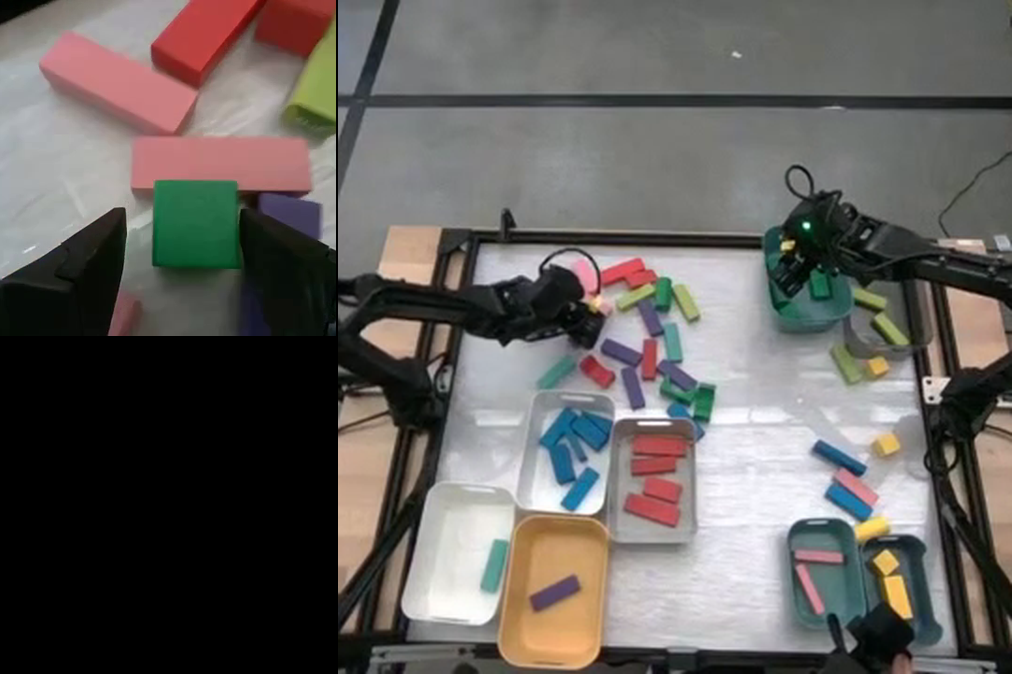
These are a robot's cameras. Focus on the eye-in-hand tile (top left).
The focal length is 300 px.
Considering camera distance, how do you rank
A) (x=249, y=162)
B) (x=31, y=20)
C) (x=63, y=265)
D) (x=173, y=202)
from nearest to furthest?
(x=63, y=265), (x=173, y=202), (x=249, y=162), (x=31, y=20)

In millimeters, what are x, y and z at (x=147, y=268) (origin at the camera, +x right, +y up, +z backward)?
(-8, -41, -124)

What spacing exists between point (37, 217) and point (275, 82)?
0.131 metres

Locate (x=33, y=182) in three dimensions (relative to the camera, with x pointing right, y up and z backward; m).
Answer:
(-0.061, -0.007, -0.134)

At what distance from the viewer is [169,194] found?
9.8 cm

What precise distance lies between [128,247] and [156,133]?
0.164 feet

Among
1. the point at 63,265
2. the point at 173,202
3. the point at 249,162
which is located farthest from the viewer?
the point at 249,162

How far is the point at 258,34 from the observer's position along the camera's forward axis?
0.526 feet

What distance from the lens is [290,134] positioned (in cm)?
14.4

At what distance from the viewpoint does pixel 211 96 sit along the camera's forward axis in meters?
0.150

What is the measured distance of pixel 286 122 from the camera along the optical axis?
14.6 centimetres

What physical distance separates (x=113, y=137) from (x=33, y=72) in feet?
0.188

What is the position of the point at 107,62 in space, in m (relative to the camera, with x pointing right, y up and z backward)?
(-0.028, 0.048, -0.136)

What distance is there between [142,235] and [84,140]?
5.2 cm

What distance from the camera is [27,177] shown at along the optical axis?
0.441 ft

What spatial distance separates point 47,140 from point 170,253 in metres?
0.085

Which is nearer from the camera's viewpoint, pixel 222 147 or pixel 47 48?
pixel 222 147

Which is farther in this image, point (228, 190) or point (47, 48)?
point (47, 48)

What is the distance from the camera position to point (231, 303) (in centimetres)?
12.1

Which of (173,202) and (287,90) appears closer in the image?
(173,202)

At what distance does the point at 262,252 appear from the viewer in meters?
0.087

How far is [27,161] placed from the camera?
137 millimetres

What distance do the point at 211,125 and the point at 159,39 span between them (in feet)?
0.153
